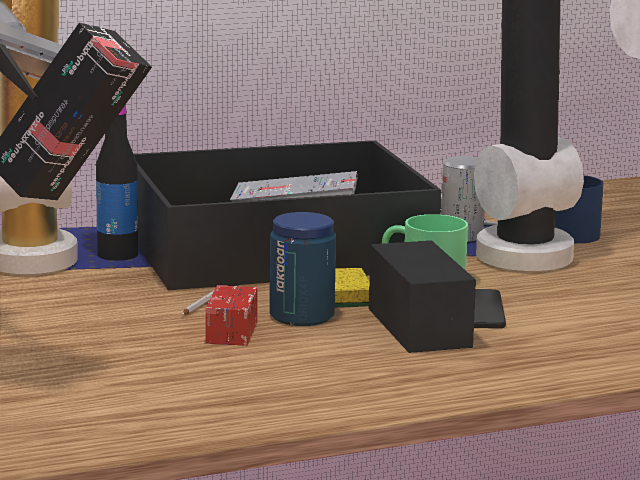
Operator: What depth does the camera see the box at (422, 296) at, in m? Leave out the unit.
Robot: 2.38
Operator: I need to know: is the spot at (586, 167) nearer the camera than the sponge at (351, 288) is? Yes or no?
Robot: no
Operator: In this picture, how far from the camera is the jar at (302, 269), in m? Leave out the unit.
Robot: 2.46
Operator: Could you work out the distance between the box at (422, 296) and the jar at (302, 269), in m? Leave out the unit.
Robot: 0.17
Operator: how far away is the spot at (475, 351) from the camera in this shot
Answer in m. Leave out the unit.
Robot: 2.41
